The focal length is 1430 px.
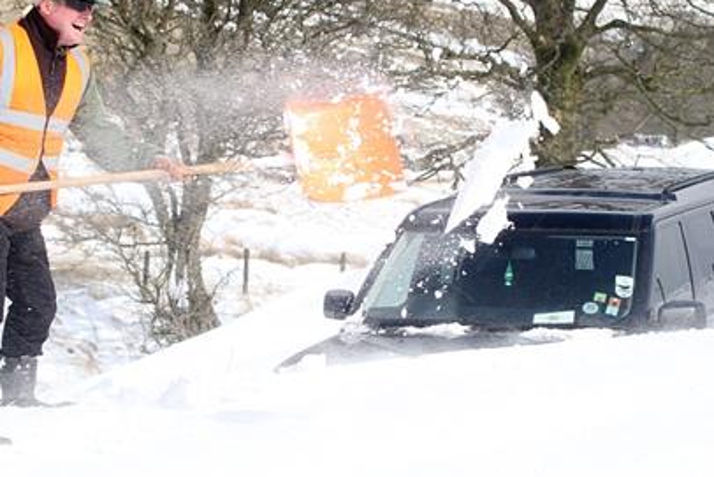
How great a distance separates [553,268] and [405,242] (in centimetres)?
78

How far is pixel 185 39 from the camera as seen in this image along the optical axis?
1826 centimetres

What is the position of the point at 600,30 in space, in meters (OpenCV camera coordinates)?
(3.42, -2.91, 20.14)

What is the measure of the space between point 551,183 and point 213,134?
1077cm

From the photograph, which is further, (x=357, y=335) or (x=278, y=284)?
(x=278, y=284)

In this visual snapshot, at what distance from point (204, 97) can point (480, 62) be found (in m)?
3.80

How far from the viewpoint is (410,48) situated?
60.9 ft

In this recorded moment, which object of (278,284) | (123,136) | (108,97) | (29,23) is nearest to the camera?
(29,23)

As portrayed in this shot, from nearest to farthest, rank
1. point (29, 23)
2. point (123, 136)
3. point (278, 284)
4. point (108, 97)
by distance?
point (29, 23)
point (123, 136)
point (108, 97)
point (278, 284)

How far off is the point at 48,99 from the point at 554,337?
8.35 ft

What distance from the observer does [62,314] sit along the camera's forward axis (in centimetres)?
2342

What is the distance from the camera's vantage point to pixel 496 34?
19548 millimetres

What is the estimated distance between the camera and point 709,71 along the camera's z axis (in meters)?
19.8

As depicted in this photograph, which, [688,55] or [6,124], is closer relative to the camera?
[6,124]

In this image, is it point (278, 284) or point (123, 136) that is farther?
point (278, 284)

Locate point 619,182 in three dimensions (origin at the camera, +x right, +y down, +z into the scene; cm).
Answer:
(146, -31, 798)

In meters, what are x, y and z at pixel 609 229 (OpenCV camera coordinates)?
(1.23, -0.04, 7.01)

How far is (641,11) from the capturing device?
20.4 m

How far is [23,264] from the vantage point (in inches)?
228

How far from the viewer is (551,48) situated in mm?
19584

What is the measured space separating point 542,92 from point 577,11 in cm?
193

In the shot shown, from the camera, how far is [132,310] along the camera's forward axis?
22.7m

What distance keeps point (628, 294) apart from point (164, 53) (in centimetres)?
1242
